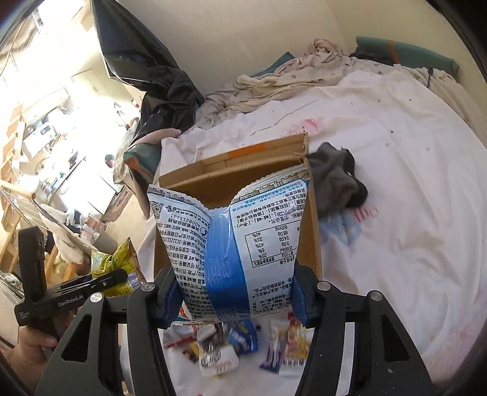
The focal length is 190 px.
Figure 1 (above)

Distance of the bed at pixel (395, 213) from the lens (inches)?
About 9.7 inches.
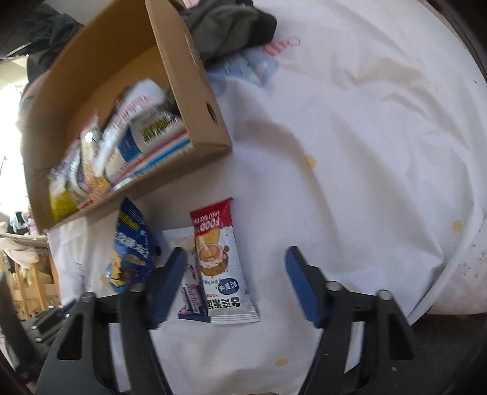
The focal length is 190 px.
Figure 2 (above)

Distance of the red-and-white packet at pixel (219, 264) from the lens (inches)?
Approximately 5.6 inches.
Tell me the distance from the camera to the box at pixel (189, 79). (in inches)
It's 4.2 inches away.
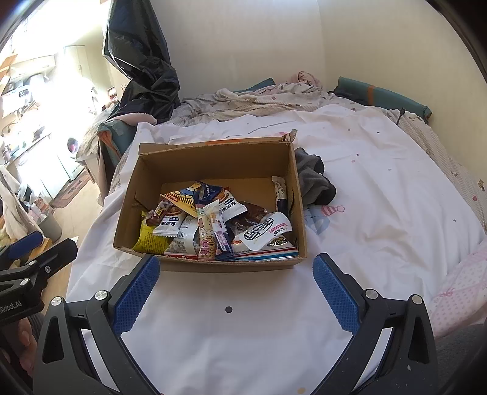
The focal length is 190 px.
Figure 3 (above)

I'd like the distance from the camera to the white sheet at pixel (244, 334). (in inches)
Somewhere near 8.2 inches.
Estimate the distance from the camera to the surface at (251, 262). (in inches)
Estimated at 9.3 inches.
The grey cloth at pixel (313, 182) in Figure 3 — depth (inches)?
Roughly 14.0 inches.
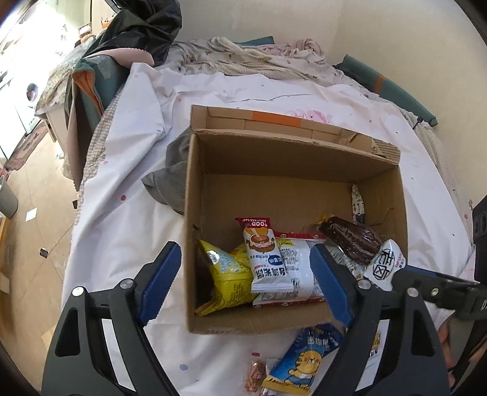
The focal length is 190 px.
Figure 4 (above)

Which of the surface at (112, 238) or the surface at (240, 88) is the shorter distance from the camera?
Looks like the surface at (112, 238).
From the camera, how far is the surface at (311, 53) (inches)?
About 31.8 inches from the camera.
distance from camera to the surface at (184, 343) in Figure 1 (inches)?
10.1 inches or so.
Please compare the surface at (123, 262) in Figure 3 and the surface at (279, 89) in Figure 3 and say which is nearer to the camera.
The surface at (123, 262) in Figure 3 is closer.
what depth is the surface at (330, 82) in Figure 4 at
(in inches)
It's roughly 29.7 inches from the lens.
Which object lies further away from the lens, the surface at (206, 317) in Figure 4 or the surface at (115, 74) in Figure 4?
the surface at (115, 74) in Figure 4
